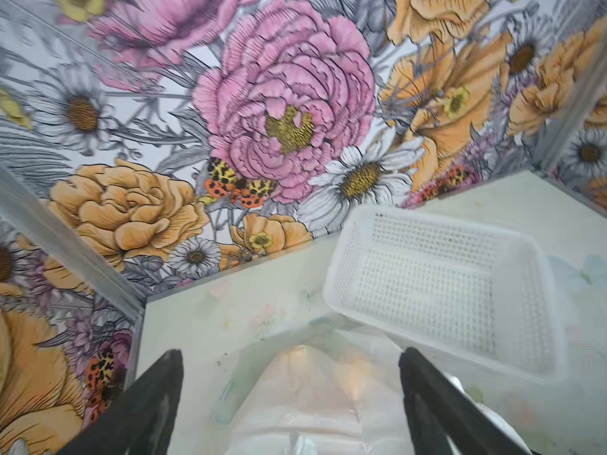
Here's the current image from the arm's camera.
Question: Which lies at a shorter distance from the camera: the spot at pixel [355, 21] or the spot at pixel [220, 239]?
Answer: The spot at pixel [355, 21] is the nearer one.

Question: Quick one: depth of the spot at pixel [101, 189] in centimetres?
Answer: Approximately 46.0 cm.

Question: Give me the depth of the spot at pixel [41, 75]. Give it in centimetres.
Answer: It's roughly 33.4 cm from the lens.

Question: Quick one: depth of the spot at pixel [488, 70] in centimetres?
Answer: Close to 54.4 cm.

Question: camera to the spot at pixel [518, 258] distance pls
Give it in centimetres.
Answer: The depth is 51.3 cm.

